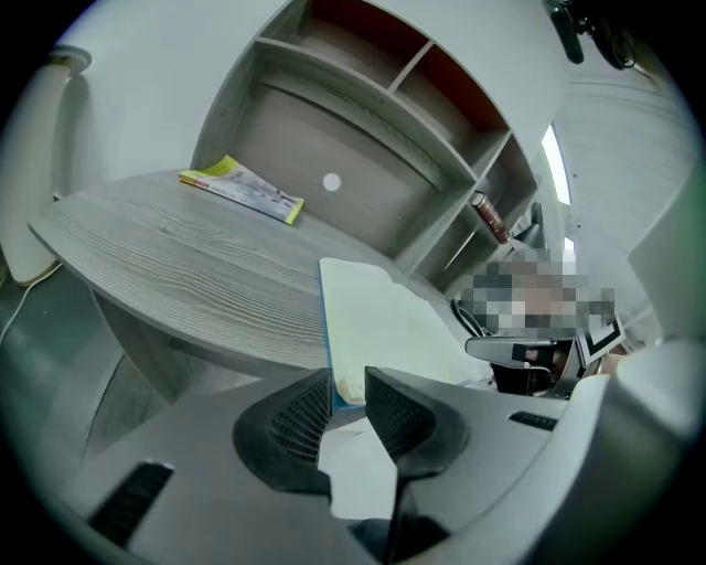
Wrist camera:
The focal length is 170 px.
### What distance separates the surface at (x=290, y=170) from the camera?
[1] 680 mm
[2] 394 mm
[2] 394 mm

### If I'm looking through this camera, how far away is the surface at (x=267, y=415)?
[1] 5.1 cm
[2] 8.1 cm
[1] 5.1 cm

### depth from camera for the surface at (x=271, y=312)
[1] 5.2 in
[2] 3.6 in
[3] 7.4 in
[1] 5.2 in

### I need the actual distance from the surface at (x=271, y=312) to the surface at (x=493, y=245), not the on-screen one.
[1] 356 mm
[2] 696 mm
[2] 696 mm

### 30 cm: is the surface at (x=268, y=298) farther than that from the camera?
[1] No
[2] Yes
[1] No

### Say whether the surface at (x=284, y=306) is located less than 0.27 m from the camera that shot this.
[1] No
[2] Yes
[2] Yes

